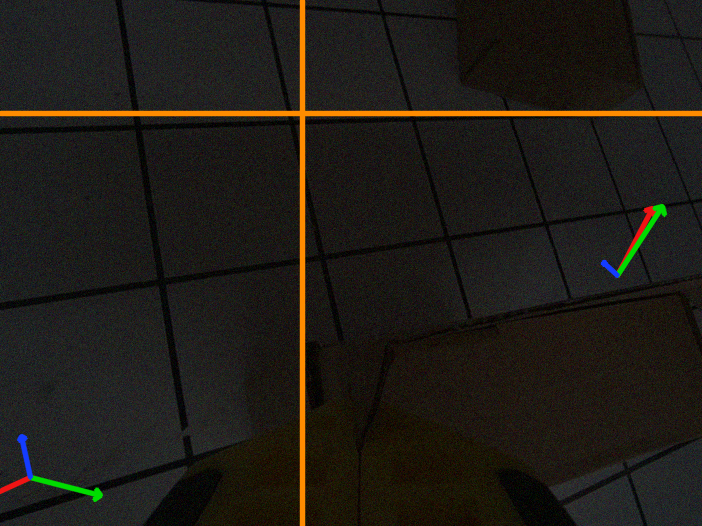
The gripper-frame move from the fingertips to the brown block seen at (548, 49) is 156 mm right, 74 mm up and 315 mm forward.
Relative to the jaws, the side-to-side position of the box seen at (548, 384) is 61 mm right.
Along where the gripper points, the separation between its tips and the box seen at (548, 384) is 36 mm.
